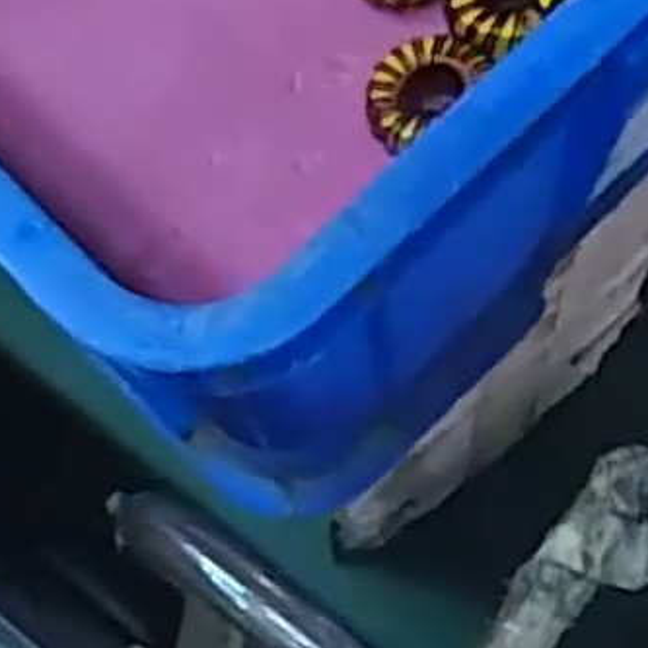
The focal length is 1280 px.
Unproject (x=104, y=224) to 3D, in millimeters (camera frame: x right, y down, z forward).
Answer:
(-85, -39, 496)

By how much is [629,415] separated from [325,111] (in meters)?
0.602

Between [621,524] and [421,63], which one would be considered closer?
[621,524]

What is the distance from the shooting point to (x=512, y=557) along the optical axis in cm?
98.1

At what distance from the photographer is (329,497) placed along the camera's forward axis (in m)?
0.477

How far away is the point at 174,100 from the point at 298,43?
0.183 feet

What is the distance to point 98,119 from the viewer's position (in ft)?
1.671

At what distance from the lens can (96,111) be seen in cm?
51.1

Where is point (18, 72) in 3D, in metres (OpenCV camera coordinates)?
(-0.124, -0.103, 0.521)

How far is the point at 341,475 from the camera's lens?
1.561 ft

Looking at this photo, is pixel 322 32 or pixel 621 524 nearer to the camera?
pixel 621 524

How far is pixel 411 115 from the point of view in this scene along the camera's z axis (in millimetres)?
474

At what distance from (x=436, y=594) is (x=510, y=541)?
7.3cm

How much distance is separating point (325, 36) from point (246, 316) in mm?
247

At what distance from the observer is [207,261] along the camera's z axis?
483mm

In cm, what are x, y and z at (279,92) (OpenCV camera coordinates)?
(-1.8, -9.3, 51.1)

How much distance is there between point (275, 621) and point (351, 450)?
21.4 centimetres

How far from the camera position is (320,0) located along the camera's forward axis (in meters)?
0.520

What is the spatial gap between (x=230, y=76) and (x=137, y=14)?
5.2 cm

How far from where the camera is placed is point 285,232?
48.3cm
